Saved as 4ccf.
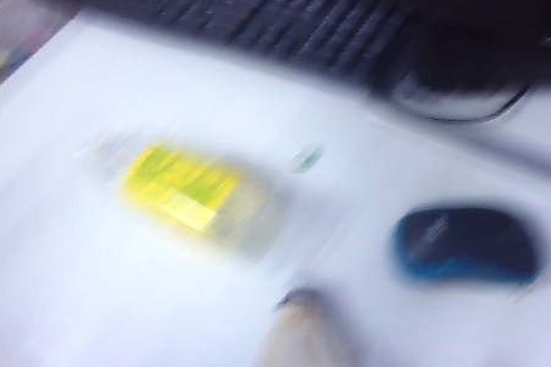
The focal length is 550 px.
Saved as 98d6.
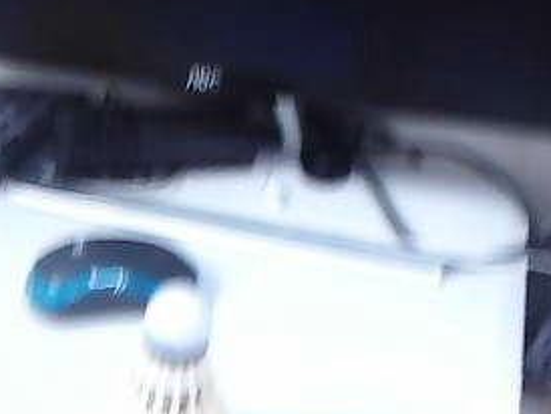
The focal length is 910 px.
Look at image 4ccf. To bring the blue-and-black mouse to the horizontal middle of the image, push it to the left.
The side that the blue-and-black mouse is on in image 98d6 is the left.
